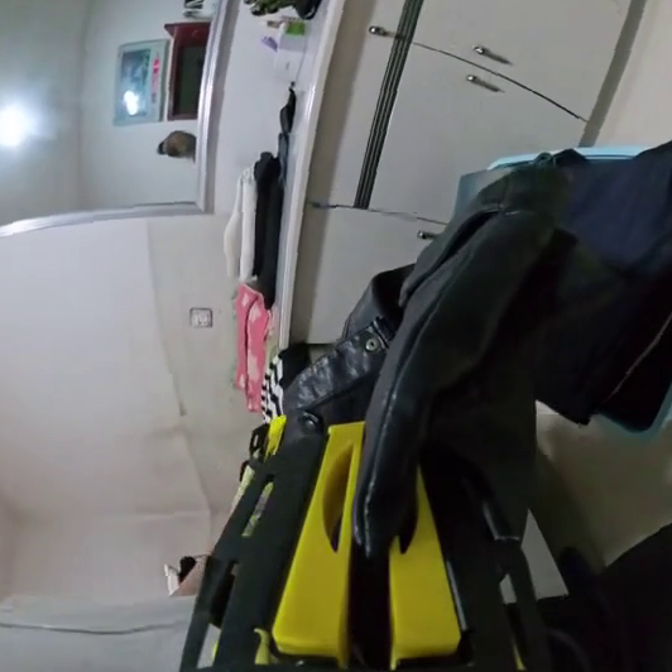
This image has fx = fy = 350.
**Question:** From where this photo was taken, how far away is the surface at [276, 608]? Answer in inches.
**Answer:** 2.1 in

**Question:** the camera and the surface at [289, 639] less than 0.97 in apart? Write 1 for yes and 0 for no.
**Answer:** 0

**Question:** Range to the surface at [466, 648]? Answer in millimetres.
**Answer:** 44 mm

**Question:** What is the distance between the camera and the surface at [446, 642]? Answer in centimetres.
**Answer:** 4.5 cm

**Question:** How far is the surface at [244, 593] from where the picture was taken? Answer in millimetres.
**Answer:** 57 mm

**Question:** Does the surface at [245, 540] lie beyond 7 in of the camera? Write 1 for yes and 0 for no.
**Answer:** 0

